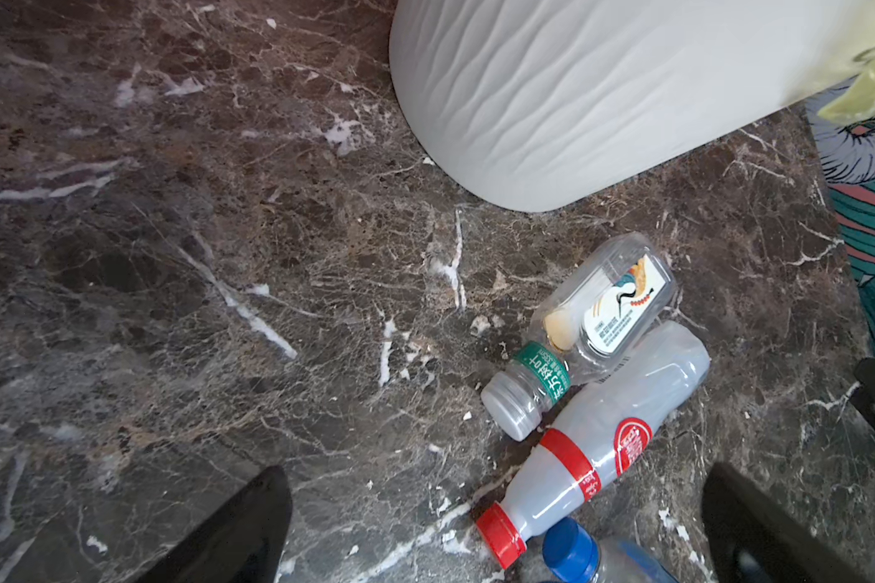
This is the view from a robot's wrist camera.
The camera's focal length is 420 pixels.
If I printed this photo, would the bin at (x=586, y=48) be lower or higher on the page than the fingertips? Higher
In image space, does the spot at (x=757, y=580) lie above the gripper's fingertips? No
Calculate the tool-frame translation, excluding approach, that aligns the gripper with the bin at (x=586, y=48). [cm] 4.3 cm right, 7.8 cm up
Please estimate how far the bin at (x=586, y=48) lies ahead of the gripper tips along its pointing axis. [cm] About 13.7 cm
